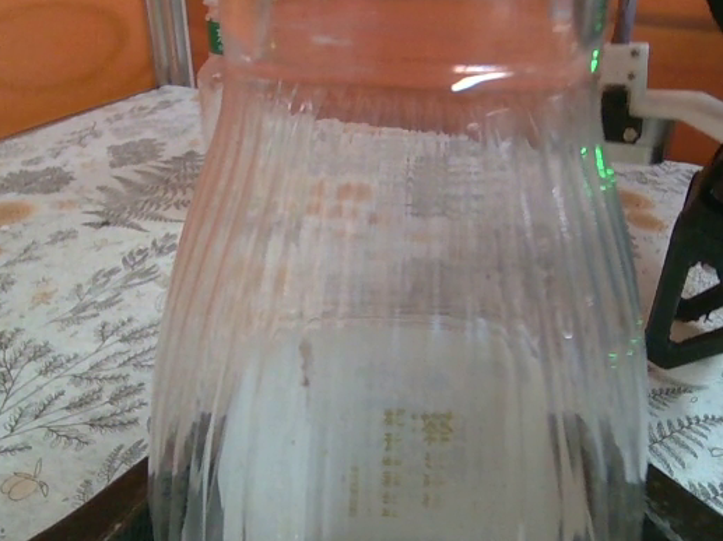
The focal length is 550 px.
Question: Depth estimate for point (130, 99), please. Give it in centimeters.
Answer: Roughly 64.2 centimeters from the viewpoint.

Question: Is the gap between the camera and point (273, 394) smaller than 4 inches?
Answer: yes

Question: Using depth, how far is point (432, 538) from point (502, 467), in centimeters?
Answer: They're about 1.2 centimeters apart.

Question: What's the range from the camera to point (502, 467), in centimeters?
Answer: Maybe 6.6 centimeters.

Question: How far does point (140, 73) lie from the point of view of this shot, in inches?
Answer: Approximately 28.3 inches.

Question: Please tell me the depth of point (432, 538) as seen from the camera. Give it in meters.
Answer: 0.066 meters, roughly.

